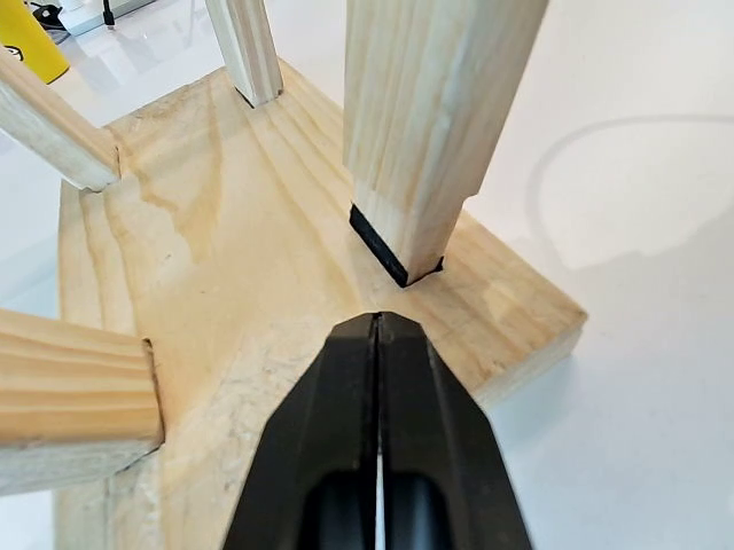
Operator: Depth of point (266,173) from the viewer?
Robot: 169 millimeters
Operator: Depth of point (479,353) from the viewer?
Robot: 100 millimeters
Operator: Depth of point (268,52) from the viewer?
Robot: 190 millimeters
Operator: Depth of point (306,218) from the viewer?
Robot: 146 millimeters
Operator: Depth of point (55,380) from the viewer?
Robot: 89 millimeters
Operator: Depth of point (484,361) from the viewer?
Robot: 98 millimeters
